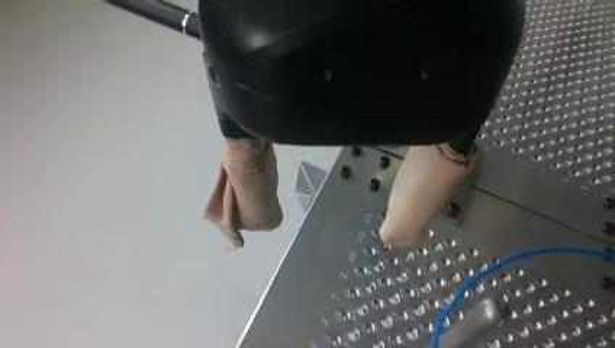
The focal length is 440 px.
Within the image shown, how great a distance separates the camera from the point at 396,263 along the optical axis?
36.8 centimetres

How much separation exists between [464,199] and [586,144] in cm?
17.5

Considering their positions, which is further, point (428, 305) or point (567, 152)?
point (567, 152)

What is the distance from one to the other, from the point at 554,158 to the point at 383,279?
9.42 inches

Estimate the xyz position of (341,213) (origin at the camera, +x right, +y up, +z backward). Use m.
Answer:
(0.026, -0.023, -0.387)

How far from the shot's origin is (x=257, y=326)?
1.058ft

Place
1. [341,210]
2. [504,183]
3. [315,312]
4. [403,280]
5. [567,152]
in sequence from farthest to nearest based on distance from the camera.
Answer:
[567,152] → [504,183] → [341,210] → [403,280] → [315,312]

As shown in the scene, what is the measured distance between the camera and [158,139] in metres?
0.561

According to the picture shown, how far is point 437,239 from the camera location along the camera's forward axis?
38.4cm

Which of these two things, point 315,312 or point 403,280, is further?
point 403,280

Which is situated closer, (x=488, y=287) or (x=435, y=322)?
(x=435, y=322)

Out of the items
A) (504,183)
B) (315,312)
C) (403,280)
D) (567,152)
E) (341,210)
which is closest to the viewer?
(315,312)

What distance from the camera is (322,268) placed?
1.165 ft

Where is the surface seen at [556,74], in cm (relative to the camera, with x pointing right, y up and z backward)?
(29.6, 13.7, -53.8)

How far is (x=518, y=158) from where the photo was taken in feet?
1.475

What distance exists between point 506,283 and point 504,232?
0.049 metres

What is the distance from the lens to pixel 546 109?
50.0 cm

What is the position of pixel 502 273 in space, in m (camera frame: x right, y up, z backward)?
(0.160, -0.072, -0.373)

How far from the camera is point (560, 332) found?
0.348m

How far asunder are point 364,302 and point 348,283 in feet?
0.062

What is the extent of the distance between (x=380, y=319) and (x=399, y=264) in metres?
0.051

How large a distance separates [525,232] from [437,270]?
9.8 cm

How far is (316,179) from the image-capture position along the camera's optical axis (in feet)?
1.400
